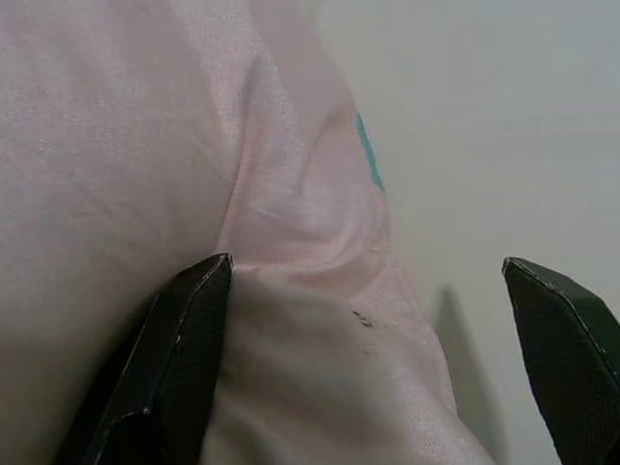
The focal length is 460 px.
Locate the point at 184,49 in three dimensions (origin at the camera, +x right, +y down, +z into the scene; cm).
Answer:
(-2.8, -4.1, 10.3)

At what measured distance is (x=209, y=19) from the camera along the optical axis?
111mm

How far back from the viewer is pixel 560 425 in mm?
84

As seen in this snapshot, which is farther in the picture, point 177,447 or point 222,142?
point 222,142

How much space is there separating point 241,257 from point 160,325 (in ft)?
0.11

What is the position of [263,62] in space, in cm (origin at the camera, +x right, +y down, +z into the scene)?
(-1.2, -4.3, 11.6)

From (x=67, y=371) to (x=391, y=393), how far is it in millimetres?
58

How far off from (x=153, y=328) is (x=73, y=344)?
0.01 meters

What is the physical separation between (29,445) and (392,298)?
0.08 m

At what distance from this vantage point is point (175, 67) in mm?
99

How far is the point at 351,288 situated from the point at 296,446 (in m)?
0.04

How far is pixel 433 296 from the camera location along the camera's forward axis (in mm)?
151

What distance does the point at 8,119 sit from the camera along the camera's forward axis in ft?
0.24

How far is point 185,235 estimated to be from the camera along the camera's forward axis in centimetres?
9.6

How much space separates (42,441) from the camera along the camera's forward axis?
69 mm

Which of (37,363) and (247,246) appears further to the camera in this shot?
(247,246)

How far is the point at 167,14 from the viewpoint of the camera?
0.342 feet

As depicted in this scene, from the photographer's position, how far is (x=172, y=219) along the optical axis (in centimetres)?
9.2

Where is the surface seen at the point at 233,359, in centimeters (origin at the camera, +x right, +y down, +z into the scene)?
(-1.6, 2.7, 10.2)

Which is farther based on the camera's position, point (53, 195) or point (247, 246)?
point (247, 246)

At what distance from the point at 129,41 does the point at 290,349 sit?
0.07 metres
